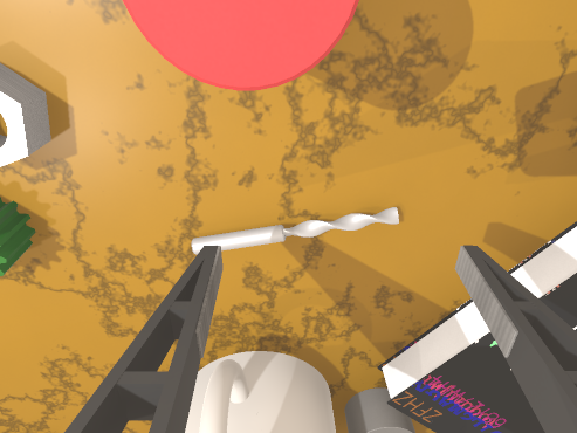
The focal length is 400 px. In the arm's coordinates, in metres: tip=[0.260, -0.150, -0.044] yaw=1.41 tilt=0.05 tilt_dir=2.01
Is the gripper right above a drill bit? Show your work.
Drill bit: pixel (299, 229)
Going straight down, the gripper lands at: (325, 198)
Offset right in the picture: about -0.011 m
Offset up in the picture: about -0.013 m
Picture right, in the arm's axes = (cos(yaw), sin(yaw)) = (cos(1.41), sin(1.41)) = (0.160, 0.987)
Picture up, in the arm's axes = (-sin(yaw), cos(yaw)) = (-0.987, 0.160)
Move = offset right * picture right + offset up * picture up = -0.011 * (0.160, 0.987) + (-0.013) * (-0.987, 0.160) = (0.011, -0.013) m
Goal = tip + move = (0.260, -0.150) + (0.011, -0.013) = (0.271, -0.163) m
Length of the move = sqrt(0.011^2 + (-0.013)^2) = 0.017 m
Lined up (within 0.02 m)? 0.017 < 0.02, so yes
